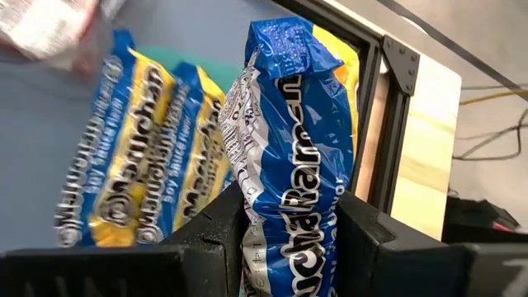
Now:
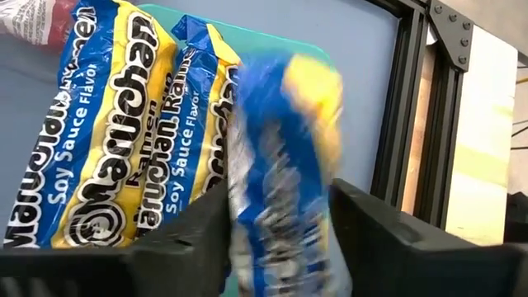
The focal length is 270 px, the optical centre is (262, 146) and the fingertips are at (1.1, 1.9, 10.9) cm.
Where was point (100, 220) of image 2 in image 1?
[118, 205]
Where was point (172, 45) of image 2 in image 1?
[171, 82]
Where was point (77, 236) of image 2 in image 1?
[104, 215]
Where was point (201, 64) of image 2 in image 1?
[193, 97]
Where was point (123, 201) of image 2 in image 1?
[132, 193]
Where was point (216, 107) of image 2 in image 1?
[203, 128]
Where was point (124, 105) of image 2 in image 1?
[139, 128]
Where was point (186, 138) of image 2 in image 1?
[180, 149]
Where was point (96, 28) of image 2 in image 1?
[123, 74]
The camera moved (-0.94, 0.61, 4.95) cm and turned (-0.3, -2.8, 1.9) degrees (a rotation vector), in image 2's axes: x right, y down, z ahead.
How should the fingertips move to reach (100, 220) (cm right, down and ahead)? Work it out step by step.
In image 1: (118, 205)
Lens distortion: small
Corrected for the turn = (118, 205) rotated by (0.3, 2.8, -1.9) degrees = (137, 207)
Shift in x = 137 - 100 = 37 px
Pixels from centre = 137 - 262 = -125 px
Depth = (focal length * move right - pixels from centre * move ahead) / shift = (270 * (-0.94) - (-125) * 4.95) / 37 = (-253.8 - (-618.75)) / 37 = 364.95 / 37 = 9.9 cm
Right of the camera = (x - centre x) * depth / focal length = (100 - 262) * 9.9 / 270 = -5.9 cm
Down from the camera = (y - centre y) * depth / focal length = (220 - 146) * 9.9 / 270 = 2.7 cm
Offset = (right, down, depth) - fingertips = (-5.9, 2.7, 9.9) - (1.1, 1.9, 10.9) = (-7.0, 0.8, -1.0) cm
Between the fingers? no
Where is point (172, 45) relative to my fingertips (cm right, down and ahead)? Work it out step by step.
In image 1: (171, 82)
Lens distortion: small
Corrected for the turn = (171, 82) rotated by (0.3, 2.8, -1.9) degrees = (183, 84)
Shift in y = 84 - 45 = 39 px
Pixels from centre = 84 - 146 = -62 px
Depth = (focal length * move down - pixels from centre * move ahead) / shift = (270 * 0.61 - (-62) * 4.95) / 39 = (164.7 - (-306.9)) / 39 = 471.6 / 39 = 12.1 cm
Right of the camera = (x - centre x) * depth / focal length = (172 - 262) * 12.1 / 270 = -4.0 cm
Down from the camera = (y - centre y) * depth / focal length = (45 - 146) * 12.1 / 270 = -4.5 cm
Offset = (right, down, depth) - fingertips = (-4.0, -4.5, 12.1) - (1.1, 1.9, 10.9) = (-5.1, -6.4, 1.2) cm
Between the fingers? no
